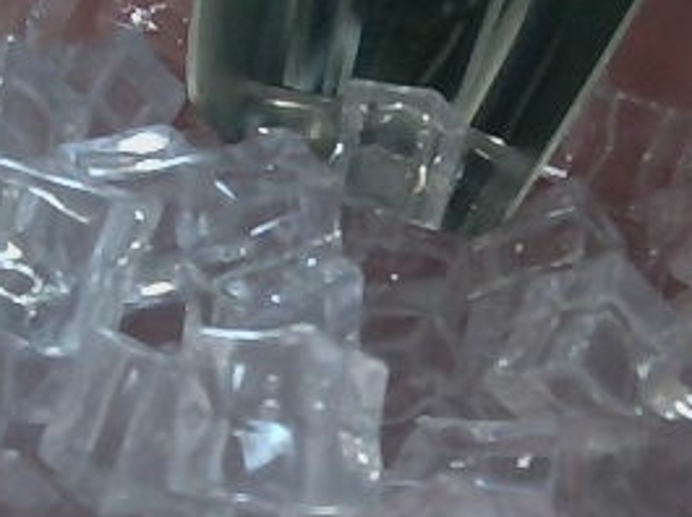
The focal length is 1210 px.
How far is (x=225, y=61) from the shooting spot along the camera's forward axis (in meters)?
0.24

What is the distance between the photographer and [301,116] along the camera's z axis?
0.766 feet

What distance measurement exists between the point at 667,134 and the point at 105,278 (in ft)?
0.37

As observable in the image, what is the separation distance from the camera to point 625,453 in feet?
0.58

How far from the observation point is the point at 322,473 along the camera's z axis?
0.559 feet

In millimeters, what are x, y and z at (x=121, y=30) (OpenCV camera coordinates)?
(-47, -47, 254)

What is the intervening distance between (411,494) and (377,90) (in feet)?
0.28

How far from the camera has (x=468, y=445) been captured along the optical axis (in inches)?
7.12

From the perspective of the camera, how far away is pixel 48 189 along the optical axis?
216mm

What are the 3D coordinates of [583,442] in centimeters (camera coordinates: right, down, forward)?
(3.5, 2.7, 18.0)

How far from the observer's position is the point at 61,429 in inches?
7.06

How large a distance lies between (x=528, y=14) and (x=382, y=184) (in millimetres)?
42

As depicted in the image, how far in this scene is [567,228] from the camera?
22.8 centimetres

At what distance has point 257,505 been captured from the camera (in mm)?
167

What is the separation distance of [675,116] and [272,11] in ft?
0.27

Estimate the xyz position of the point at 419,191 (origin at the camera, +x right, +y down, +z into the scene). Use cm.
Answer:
(1.4, -1.3, 23.5)
